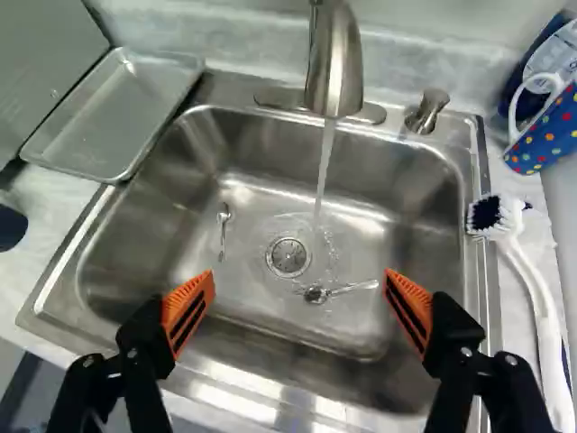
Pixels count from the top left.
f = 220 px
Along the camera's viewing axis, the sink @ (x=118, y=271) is 36.1 centimetres out.
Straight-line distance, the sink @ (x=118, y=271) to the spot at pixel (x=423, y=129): 58.4 centimetres.
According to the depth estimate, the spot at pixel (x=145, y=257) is 41.3 centimetres from the camera.
